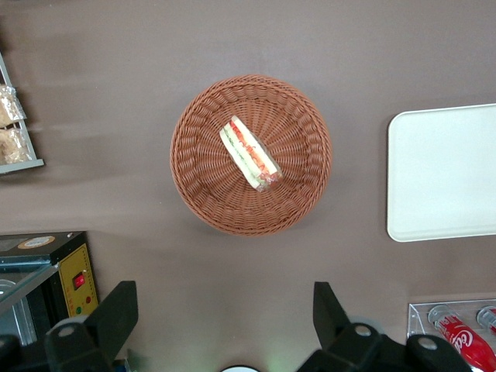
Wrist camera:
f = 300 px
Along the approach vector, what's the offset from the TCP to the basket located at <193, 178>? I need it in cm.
It's 42.8 centimetres.
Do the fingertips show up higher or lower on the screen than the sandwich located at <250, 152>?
The fingertips are lower in the 2D image.
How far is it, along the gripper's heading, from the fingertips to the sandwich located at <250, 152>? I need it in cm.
35.3 centimetres or so.
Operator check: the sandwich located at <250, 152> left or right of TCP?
Looks like right.
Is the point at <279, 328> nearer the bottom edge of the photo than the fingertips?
Yes.
